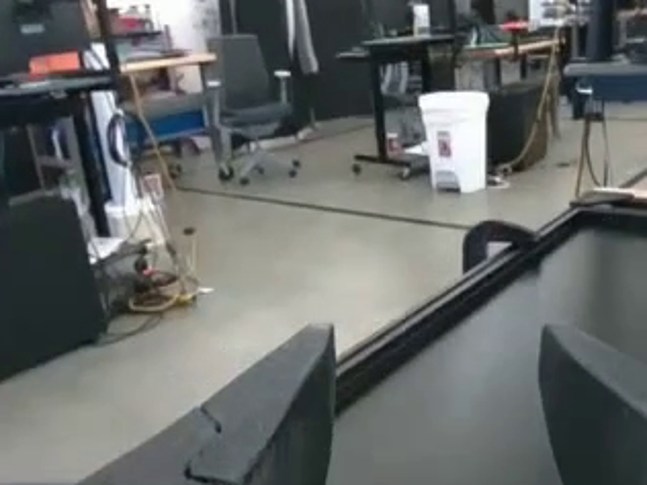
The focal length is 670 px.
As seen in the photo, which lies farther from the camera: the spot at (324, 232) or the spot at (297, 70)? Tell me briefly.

The spot at (297, 70) is deeper.

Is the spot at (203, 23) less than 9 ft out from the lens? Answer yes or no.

No

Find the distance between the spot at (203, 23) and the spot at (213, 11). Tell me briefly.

Straight line: 0.5 ft.

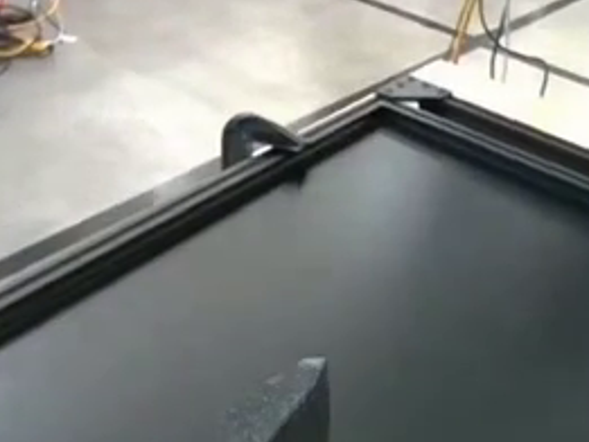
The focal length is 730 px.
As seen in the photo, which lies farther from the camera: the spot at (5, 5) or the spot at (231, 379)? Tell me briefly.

The spot at (5, 5) is deeper.

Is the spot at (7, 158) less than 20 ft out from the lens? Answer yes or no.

Yes

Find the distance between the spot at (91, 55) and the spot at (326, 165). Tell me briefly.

Straight line: 8.3 ft.

